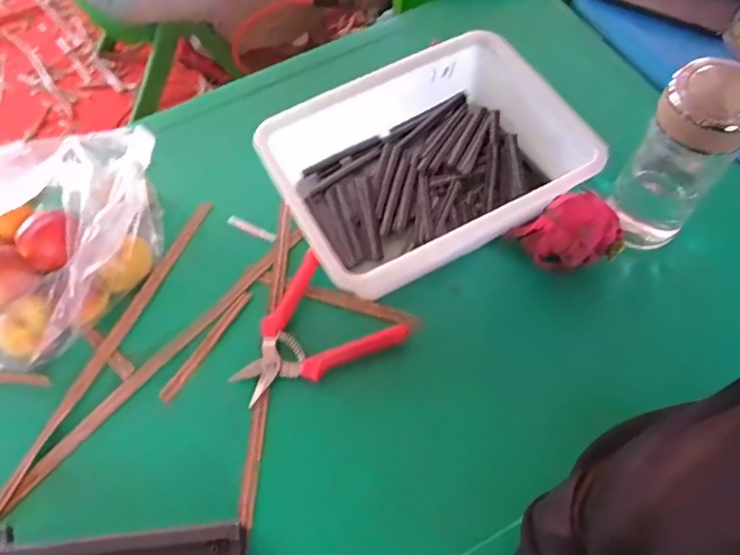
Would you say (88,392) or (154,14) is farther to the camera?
(154,14)

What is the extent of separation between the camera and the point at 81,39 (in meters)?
1.451

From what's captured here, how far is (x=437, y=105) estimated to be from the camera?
607 millimetres

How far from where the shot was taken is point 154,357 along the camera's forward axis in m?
0.499

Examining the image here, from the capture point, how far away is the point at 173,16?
1.021m

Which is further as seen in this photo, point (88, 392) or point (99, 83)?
point (99, 83)

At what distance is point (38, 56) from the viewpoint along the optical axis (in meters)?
1.424

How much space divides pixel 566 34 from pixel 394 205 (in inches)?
12.68

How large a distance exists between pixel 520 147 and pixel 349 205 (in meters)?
0.190

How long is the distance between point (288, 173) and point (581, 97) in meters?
0.369

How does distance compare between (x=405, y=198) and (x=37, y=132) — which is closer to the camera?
(x=405, y=198)

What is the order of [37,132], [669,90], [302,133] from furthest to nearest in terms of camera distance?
[37,132] > [302,133] > [669,90]

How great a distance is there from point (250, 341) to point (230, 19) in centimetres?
78.0

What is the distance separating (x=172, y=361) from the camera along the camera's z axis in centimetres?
49.9

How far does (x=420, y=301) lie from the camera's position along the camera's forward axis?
0.507 metres

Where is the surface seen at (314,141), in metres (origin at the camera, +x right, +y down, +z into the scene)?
(-0.058, -0.142, 0.589)

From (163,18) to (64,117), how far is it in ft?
1.638

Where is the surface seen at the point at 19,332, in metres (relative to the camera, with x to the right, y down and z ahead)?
(-0.306, 0.048, 0.492)

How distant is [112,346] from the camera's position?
49.9 cm

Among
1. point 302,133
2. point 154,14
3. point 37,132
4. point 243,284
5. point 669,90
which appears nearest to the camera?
point 669,90

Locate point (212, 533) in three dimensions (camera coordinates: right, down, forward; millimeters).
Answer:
(-114, 186, 408)

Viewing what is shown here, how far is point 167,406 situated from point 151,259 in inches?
5.72

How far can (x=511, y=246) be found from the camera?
0.518 m
